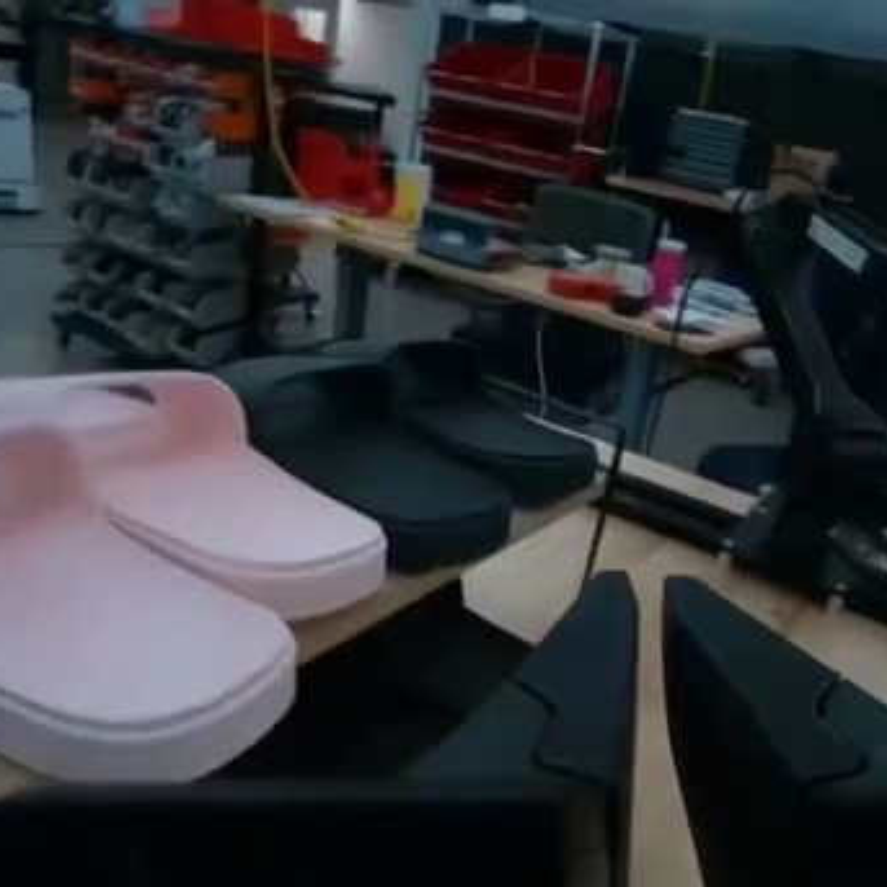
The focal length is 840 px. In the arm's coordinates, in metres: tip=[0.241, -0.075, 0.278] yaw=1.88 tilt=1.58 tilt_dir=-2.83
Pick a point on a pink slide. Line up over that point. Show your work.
Pink slide: at (50, 637)
Where the gripper would land: below the image
Gap right in the image ≈ -0.146 m
Gap up in the image ≈ 0.128 m
Image right, in the arm's axes = (cos(yaw), sin(yaw)) = (cos(1.88), sin(1.88)) = (-0.304, 0.953)
Image up, in the arm's axes = (-sin(yaw), cos(yaw)) = (-0.953, -0.304)
Move = gap right × image right + gap up × image up = -0.146 × (-0.304, 0.953) + 0.128 × (-0.953, -0.304) = (-0.078, -0.178) m
Target = tip + move = (0.241, -0.075) + (-0.078, -0.178) = (0.163, -0.253) m
Length of the move = √((-0.078)² + (-0.178)²) = 0.194 m
Lined up before the move (within 0.02 m)? 0.194 ≥ 0.02, so no
